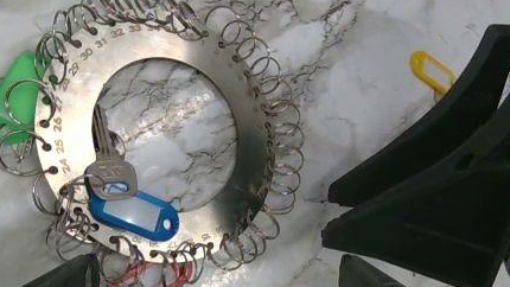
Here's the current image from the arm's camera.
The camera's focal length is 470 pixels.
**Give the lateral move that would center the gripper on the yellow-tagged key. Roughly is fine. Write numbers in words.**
sixteen centimetres to the right

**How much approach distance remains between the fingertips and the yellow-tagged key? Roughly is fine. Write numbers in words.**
twenty-four centimetres

